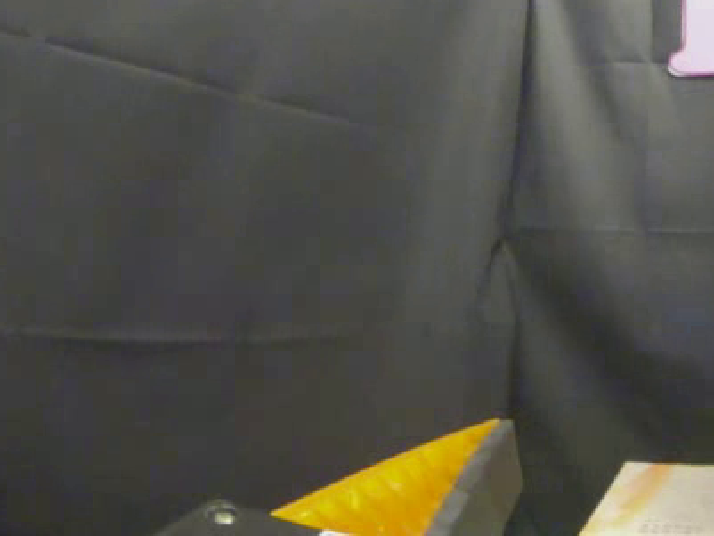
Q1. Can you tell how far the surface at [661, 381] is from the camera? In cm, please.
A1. Approximately 95.5 centimeters.

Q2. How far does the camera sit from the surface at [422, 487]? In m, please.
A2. Approximately 0.134 meters.

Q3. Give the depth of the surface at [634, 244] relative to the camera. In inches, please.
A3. Approximately 38.6 inches.

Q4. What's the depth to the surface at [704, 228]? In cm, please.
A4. Approximately 90.2 centimeters.

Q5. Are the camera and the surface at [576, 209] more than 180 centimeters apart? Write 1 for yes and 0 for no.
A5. 0

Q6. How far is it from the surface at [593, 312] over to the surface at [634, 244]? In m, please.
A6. Approximately 0.172 meters.

